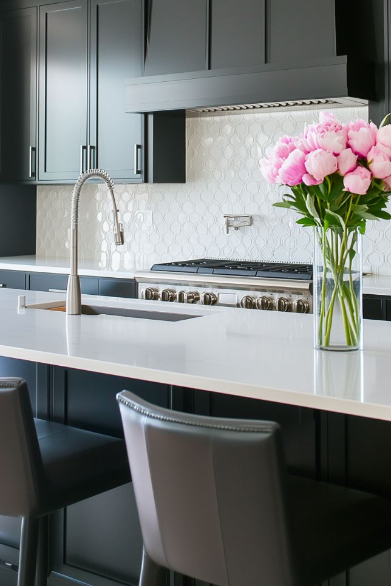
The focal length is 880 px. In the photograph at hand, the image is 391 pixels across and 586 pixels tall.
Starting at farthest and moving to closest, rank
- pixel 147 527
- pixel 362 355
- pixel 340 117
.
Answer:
pixel 340 117, pixel 362 355, pixel 147 527

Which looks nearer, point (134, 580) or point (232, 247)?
point (134, 580)

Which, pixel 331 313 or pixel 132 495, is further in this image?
pixel 132 495

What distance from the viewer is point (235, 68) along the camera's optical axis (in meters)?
4.09

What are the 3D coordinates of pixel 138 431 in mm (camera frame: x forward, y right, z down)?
(1686, -108, 262)

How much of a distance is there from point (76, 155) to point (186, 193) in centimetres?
64

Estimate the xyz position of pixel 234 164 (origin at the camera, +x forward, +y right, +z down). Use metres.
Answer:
(4.71, 0.21, -0.69)

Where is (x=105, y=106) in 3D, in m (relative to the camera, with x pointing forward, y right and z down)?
(4.72, -0.48, -1.01)

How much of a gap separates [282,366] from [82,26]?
11.1 ft

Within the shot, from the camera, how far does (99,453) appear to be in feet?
7.48

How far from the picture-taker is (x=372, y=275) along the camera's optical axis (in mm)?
4101

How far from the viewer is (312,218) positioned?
2.07m

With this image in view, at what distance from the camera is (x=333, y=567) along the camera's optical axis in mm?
1682

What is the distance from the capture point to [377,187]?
2.00 m

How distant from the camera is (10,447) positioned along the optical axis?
6.54 feet

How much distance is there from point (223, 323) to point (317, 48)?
178 cm

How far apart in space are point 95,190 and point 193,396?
10.0ft

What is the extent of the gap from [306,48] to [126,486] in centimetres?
225

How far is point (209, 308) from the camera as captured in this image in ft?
9.86

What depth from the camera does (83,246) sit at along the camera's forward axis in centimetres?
532

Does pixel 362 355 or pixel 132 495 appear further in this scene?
pixel 132 495

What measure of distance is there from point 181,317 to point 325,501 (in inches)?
44.4

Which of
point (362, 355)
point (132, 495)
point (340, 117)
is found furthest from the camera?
point (340, 117)
